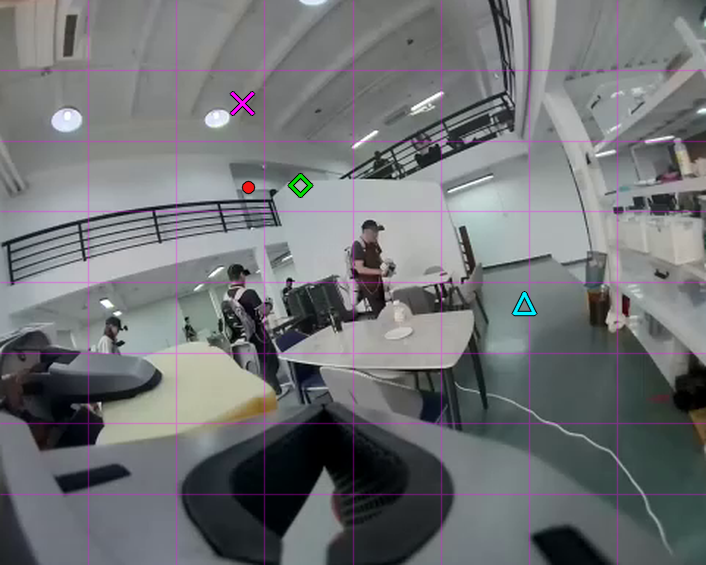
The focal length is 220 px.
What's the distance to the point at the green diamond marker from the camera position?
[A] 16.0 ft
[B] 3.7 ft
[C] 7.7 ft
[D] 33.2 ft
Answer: A
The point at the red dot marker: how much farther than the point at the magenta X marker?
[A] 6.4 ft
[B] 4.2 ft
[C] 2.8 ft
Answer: B
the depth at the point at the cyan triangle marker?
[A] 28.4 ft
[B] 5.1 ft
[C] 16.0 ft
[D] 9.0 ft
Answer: D
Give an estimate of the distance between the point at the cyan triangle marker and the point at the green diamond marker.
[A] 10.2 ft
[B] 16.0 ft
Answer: B
